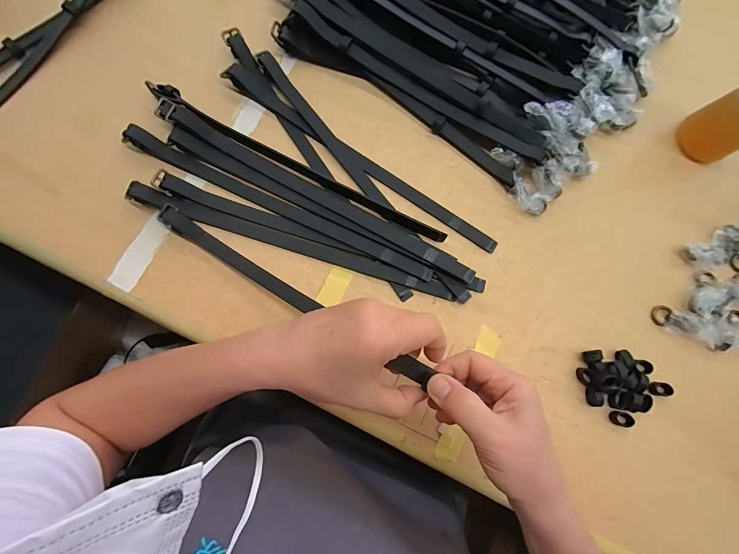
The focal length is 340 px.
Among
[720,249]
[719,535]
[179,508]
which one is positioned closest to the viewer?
[179,508]

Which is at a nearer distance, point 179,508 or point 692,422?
point 179,508

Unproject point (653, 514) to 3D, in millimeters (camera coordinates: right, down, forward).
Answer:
(289, 242, 342)

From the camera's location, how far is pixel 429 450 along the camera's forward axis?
13.26 inches

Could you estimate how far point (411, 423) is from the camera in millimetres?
340

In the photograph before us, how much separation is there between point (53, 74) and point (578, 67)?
62.9 cm

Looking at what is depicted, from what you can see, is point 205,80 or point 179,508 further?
point 205,80

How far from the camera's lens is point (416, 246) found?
14.70 inches

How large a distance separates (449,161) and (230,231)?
266mm

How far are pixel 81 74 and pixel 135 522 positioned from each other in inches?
19.52

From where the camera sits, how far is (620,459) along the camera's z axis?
1.148 feet

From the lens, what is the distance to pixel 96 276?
0.343 m

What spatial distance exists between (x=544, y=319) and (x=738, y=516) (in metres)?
0.276

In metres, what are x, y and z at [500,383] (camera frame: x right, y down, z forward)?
(0.099, 0.080, 0.255)

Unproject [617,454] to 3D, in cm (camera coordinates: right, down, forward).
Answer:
(25.8, 18.5, 35.1)

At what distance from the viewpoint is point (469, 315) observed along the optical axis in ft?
1.227

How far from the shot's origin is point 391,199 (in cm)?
39.4

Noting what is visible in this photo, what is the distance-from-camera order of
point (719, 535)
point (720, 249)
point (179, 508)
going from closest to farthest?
1. point (179, 508)
2. point (719, 535)
3. point (720, 249)

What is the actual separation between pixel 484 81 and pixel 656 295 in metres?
0.319

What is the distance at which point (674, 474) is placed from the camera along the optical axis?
1.149ft

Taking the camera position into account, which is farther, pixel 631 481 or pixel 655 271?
pixel 655 271

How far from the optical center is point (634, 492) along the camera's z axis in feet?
1.133

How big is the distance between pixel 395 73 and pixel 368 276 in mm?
252
